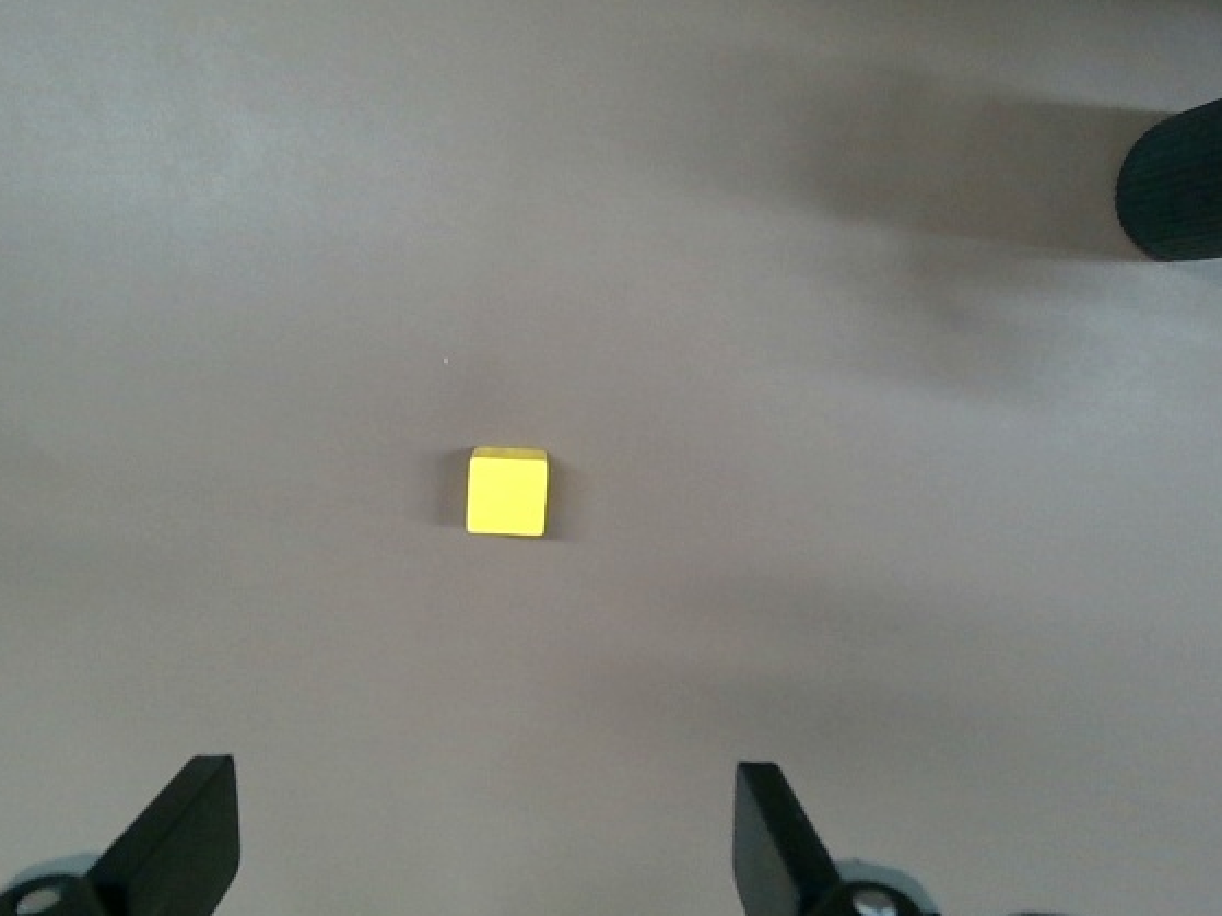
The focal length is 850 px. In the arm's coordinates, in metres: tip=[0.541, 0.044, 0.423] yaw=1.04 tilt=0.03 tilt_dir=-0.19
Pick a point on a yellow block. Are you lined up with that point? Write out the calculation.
Yellow block: at (508, 477)
Spot straight below the gripper: (521, 485)
Gap right in the image ≈ -0.009 m
Gap up in the image ≈ 0.005 m
Image right, in the arm's axes = (cos(yaw), sin(yaw)) = (cos(1.04), sin(1.04)) = (0.506, 0.862)
Image up, in the arm's axes = (-sin(yaw), cos(yaw)) = (-0.862, 0.506)
Move = gap right × image right + gap up × image up = -0.009 × (0.506, 0.862) + 0.005 × (-0.862, 0.506) = (-0.009, -0.005) m
Goal = tip + move = (0.541, 0.044) + (-0.009, -0.005) = (0.532, 0.039) m
Distance to move = √((-0.009)² + (-0.005)²) = 0.010 m
Lined up (within 0.02 m)? 0.010 < 0.02, so yes
